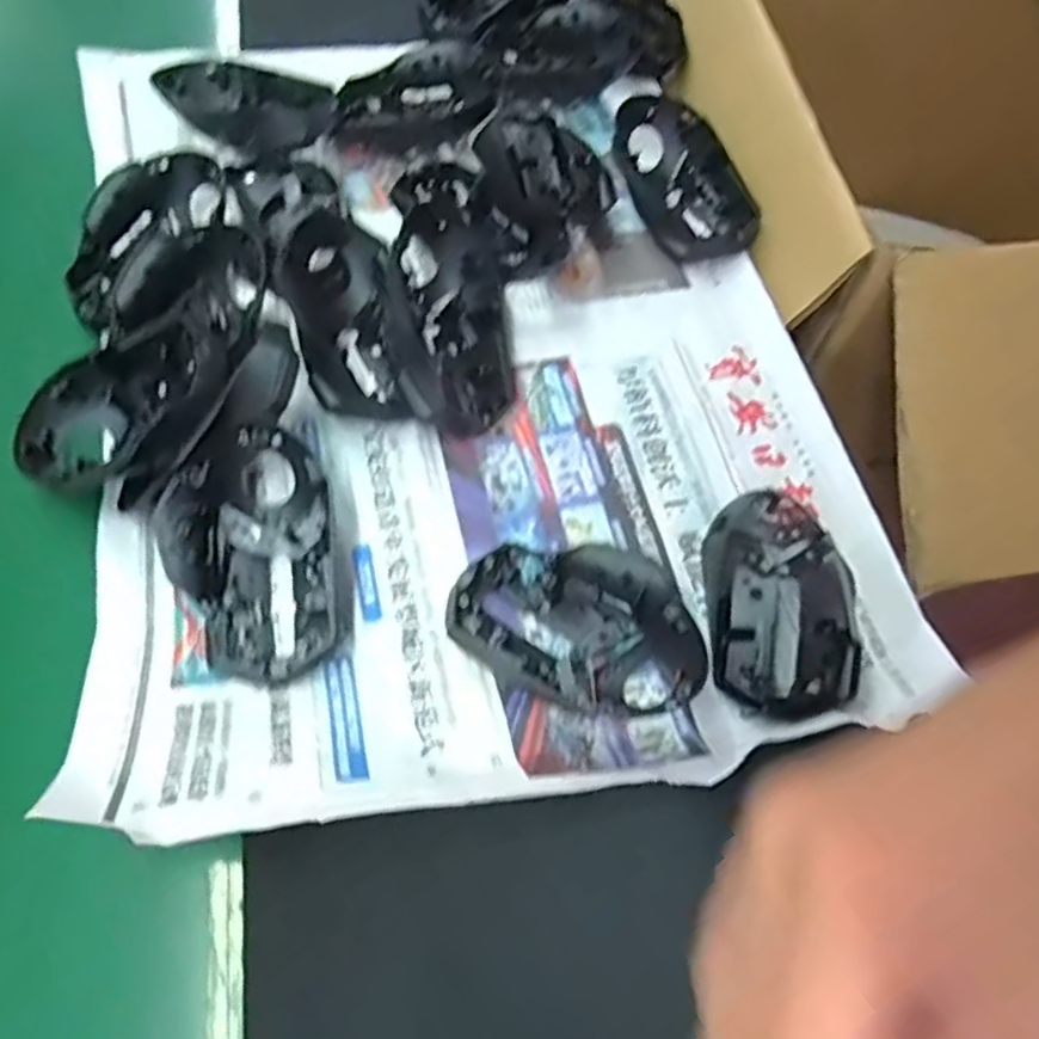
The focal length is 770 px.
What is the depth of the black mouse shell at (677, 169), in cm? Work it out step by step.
Endpoints: (635, 95), (727, 257)
Physical size ≈ 11.8 cm
Size in the image = √((727 - 635)² + (257 - 95)²) = 186 px
Distance from the camera = focal length × physical size / size in the image = 770 × 11.8 / 186 = 48.8 cm
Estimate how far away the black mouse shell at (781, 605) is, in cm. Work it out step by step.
Endpoints: (767, 488), (792, 722)
Physical size ≈ 11.2 cm
Size in the image = √((792 - 767)² + (722 - 488)²) = 235 px
Distance from the camera = focal length × physical size / size in the image = 770 × 11.2 / 235 = 36.7 cm
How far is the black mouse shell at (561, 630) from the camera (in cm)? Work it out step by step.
Endpoints: (446, 630), (699, 630)
Physical size ≈ 11.5 cm
Size in the image = 699 - 446 = 253 px
Distance from the camera = focal length × physical size / size in the image = 770 × 11.5 / 253 = 35.0 cm
